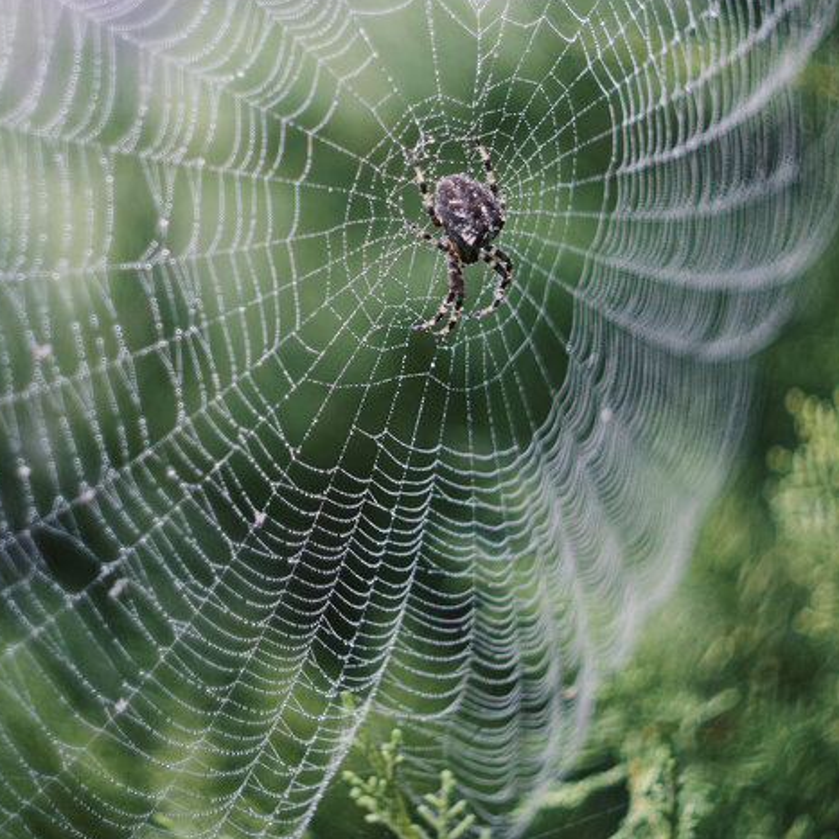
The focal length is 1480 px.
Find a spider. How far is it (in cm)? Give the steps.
Position in the image: (462, 232)
Edges: (451, 333), (469, 139)
Size in the image = √((469 − 451)² + (333 − 139)²) = 195 px
Real size ≈ 2.9 cm
Distance from the camera = focal length × real size / size in the image = 1480 × 2.9 / 195 = 22.0 cm
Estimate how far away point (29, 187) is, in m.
0.165
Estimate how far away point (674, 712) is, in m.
0.147
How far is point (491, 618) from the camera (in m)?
0.178
